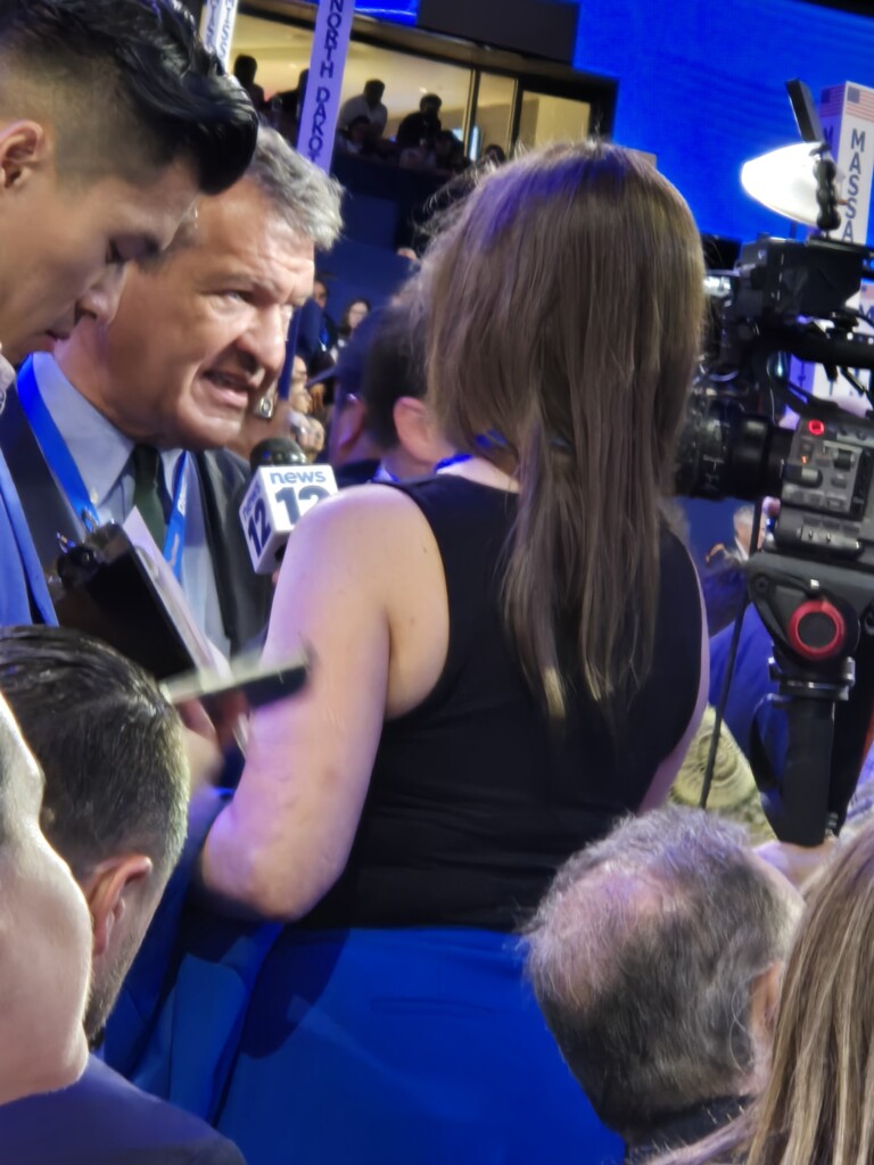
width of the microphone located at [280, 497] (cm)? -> Something like 7.6 centimetres.
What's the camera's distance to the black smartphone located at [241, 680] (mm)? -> 1959 millimetres.
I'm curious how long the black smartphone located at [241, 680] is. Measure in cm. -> Best guess, 12.2 centimetres.
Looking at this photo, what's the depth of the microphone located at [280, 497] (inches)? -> Its depth is about 107.8 inches.
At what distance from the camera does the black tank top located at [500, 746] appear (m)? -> I'd say 2.282 metres.
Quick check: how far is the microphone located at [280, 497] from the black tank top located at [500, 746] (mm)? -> Somewhere around 573 millimetres.
